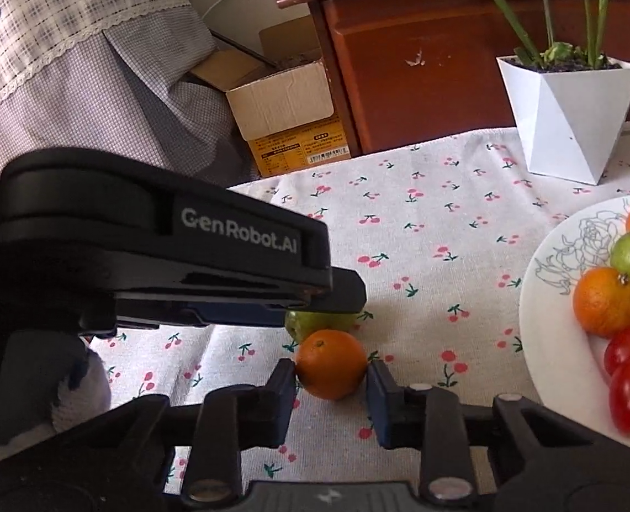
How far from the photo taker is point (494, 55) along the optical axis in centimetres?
28.3

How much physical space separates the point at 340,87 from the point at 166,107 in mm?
218

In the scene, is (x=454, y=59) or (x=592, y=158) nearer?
(x=592, y=158)

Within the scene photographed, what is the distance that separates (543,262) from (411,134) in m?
0.199

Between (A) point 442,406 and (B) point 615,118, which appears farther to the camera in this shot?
(B) point 615,118

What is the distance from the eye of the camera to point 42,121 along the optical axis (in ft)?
1.254

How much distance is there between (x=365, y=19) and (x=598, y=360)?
0.284 m

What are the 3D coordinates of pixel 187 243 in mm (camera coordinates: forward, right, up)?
(80, -26, 3)

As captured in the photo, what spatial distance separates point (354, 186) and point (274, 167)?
0.764ft

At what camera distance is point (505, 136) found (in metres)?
0.317

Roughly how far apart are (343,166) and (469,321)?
0.675 feet

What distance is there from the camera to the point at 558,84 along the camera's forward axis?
204 millimetres

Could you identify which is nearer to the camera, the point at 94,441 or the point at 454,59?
the point at 94,441

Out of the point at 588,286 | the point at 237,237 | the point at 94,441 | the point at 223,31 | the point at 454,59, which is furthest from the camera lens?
the point at 223,31

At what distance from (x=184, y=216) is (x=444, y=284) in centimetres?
15.5

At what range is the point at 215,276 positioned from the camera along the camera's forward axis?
0.311 ft

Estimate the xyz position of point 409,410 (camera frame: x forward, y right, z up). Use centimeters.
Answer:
(9.5, 2.3, -3.8)

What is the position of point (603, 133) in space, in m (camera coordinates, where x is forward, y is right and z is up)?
(0.218, 0.191, 0.084)

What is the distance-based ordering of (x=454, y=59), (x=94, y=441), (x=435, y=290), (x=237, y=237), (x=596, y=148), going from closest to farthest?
1. (x=94, y=441)
2. (x=237, y=237)
3. (x=435, y=290)
4. (x=596, y=148)
5. (x=454, y=59)

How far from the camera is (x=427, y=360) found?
16.9 centimetres

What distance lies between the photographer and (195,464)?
0.062m

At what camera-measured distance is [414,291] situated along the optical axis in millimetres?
205

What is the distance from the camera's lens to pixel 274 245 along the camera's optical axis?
0.325ft
